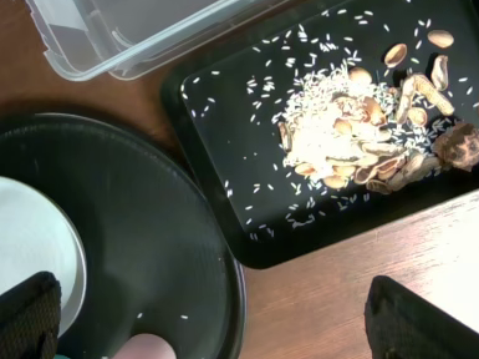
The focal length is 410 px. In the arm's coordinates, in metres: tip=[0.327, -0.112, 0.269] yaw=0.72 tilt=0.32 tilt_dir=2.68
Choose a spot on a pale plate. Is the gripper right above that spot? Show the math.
Pale plate: pixel (10, 231)
Spot straight below the gripper: (249, 146)
Error right in the image ~ -0.241 m
Error up in the image ~ -0.093 m
Image right, in the arm's axes = (cos(yaw), sin(yaw)) = (cos(0.72), sin(0.72)) = (0.752, 0.659)
Image up, in the arm's axes = (-sin(yaw), cos(yaw)) = (-0.659, 0.752)
Move = error right * image right + error up * image up = -0.241 * (0.752, 0.659) + (-0.093) * (-0.659, 0.752) = (-0.120, -0.229) m
New position = tip + move = (0.327, -0.112) + (-0.120, -0.229) = (0.207, -0.341) m
Distance to move = sqrt((-0.120)**2 + (-0.229)**2) = 0.259 m
Lined up (within 0.02 m)? 0.259 >= 0.02, so no
